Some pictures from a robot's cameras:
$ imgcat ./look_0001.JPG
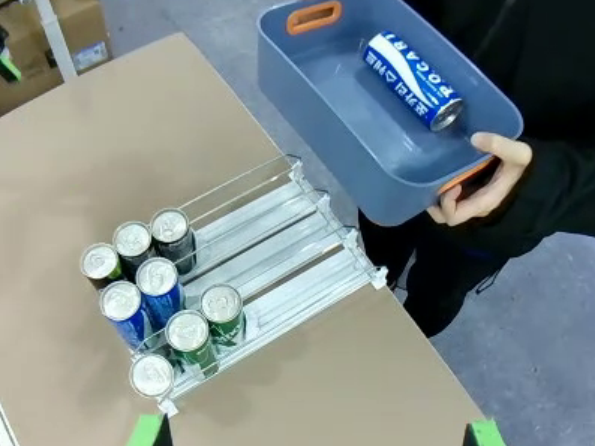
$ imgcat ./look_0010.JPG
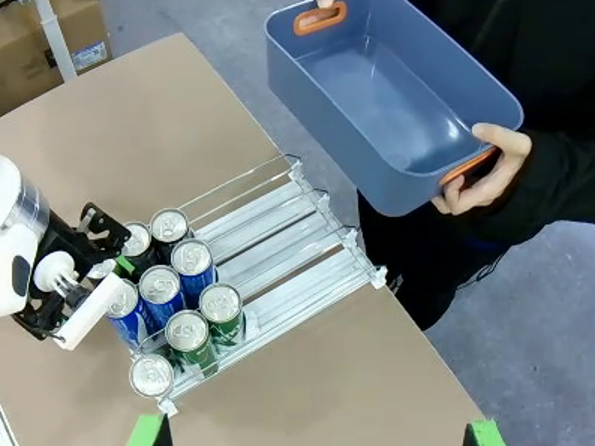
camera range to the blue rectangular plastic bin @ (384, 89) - 67.2 centimetres.
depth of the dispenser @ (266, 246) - 82.8 centimetres.
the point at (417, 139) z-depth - 63.5 centimetres.
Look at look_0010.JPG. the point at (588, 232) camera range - 195.4 centimetres.
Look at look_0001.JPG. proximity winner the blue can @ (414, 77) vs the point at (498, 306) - The blue can @ (414, 77).
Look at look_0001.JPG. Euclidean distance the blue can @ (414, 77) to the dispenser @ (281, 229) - 32.9 centimetres.
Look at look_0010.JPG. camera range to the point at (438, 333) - 172.8 centimetres.
